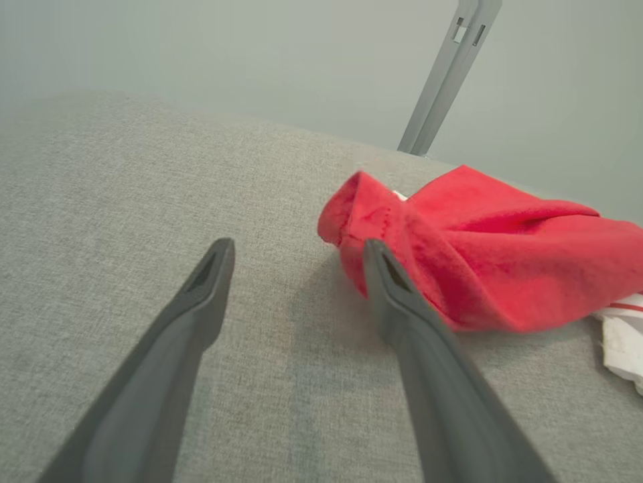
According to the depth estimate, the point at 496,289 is 16.7 cm from the camera.
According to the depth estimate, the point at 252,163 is 28.5 cm from the camera.
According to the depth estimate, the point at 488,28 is 59.1 cm from the camera.
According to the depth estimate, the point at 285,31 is 58.5 cm from the camera.
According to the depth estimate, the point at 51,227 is 18.2 cm from the camera.
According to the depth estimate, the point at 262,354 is 16.2 cm from the camera.
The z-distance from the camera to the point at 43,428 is 11.7 cm.
